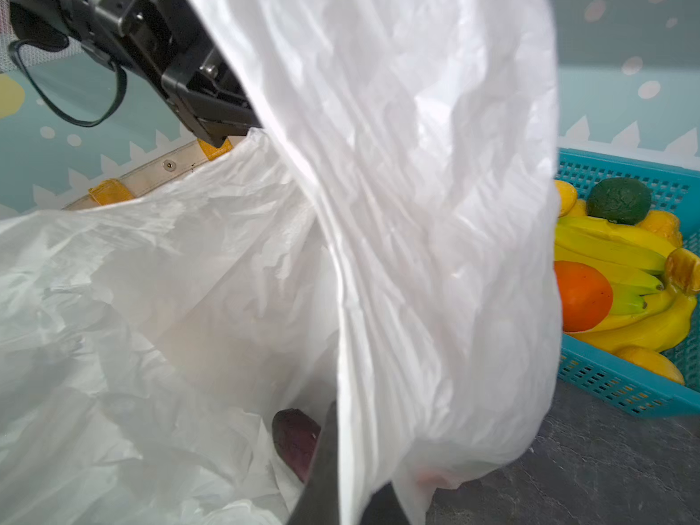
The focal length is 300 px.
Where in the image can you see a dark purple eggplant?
(295,439)

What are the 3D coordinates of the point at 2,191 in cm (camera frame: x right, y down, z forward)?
(-61.2, -11.7, 52.0)

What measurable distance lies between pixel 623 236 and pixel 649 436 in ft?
0.741

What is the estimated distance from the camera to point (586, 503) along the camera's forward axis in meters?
0.281

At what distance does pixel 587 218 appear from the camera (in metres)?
0.428

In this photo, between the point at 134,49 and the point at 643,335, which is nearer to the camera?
the point at 134,49

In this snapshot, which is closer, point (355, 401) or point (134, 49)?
point (355, 401)

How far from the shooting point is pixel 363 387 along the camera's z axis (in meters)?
0.067

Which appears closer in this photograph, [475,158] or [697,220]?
[475,158]

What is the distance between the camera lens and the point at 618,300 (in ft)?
1.117

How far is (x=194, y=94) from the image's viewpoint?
155 mm

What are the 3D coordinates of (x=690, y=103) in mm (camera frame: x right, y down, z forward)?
(434, -190, 374)

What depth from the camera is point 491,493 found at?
294mm

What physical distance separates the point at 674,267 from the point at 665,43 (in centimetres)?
26.9

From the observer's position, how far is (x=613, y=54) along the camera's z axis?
389 mm

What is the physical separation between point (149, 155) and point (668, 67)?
0.916 metres

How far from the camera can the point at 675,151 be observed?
1.336 feet

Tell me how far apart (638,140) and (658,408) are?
349 millimetres
